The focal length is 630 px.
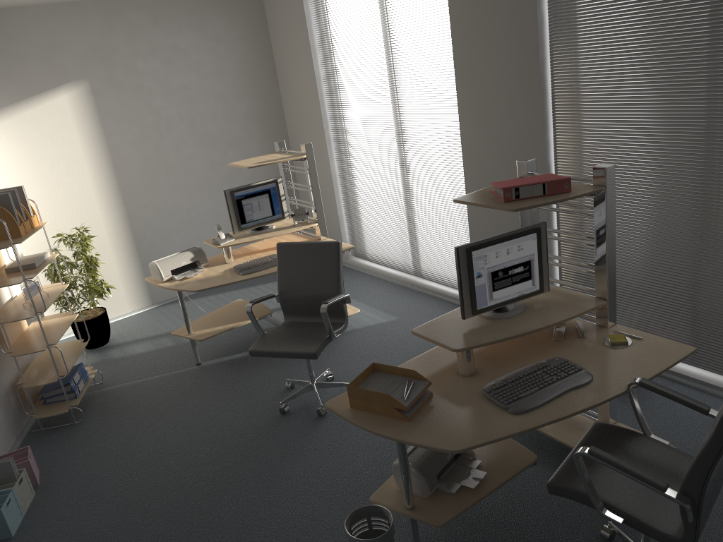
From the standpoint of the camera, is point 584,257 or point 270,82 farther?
point 270,82

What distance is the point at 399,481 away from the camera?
293cm

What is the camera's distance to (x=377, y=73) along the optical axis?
5740 millimetres

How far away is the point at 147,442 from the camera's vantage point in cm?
417

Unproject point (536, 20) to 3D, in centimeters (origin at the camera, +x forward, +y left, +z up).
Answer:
(397, -111, 159)

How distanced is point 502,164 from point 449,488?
2545 mm

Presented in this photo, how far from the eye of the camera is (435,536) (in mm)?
3020

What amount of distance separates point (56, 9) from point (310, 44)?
2.29 meters

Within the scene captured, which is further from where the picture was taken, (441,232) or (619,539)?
(441,232)

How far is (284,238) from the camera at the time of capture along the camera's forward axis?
18.5ft

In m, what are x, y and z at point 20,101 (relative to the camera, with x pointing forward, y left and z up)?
(5.53, 3.02, 1.50)

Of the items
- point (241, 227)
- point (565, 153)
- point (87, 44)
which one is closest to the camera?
point (565, 153)

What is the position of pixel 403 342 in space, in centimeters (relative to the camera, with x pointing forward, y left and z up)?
(498, -33, -57)

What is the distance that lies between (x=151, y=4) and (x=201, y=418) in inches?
159

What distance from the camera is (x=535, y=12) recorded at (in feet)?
13.0

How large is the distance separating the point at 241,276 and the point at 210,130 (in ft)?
7.90

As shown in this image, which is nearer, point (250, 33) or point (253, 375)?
point (253, 375)

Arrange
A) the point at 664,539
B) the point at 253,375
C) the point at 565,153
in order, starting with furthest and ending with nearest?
the point at 253,375 → the point at 565,153 → the point at 664,539

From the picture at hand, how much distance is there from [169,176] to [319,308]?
2.96 meters

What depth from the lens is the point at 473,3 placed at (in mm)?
4337

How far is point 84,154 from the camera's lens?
19.4 feet

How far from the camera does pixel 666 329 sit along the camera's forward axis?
3.99m

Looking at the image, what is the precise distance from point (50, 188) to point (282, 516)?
4.08m
